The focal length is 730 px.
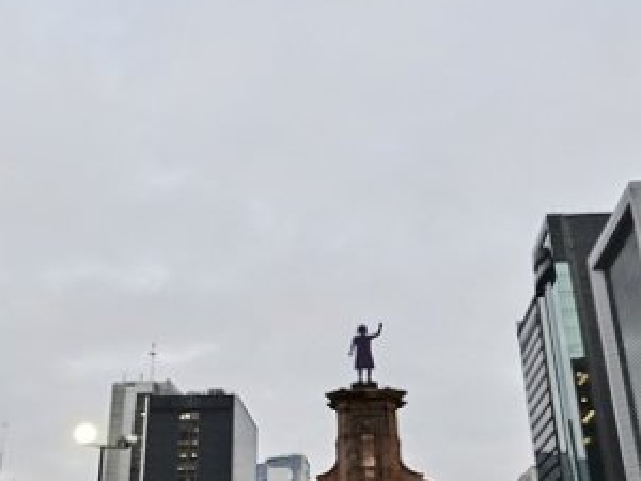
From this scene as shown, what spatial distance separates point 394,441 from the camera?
2659cm

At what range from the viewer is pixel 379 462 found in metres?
26.0

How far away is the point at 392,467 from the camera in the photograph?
25.9 m

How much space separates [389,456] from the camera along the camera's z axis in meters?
26.2
